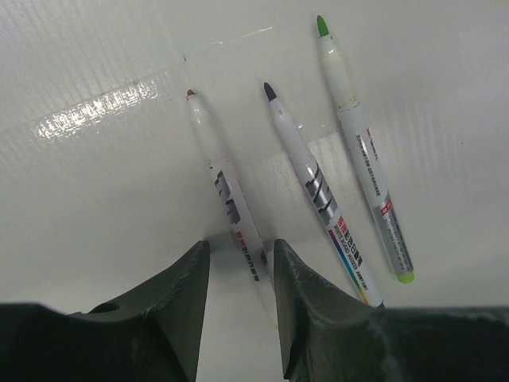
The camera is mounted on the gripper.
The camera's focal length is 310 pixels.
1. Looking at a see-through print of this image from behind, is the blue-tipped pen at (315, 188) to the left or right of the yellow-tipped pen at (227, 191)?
left
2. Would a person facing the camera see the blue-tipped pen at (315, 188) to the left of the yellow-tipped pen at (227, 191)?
yes
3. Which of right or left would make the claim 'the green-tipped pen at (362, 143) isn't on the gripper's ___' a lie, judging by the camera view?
right
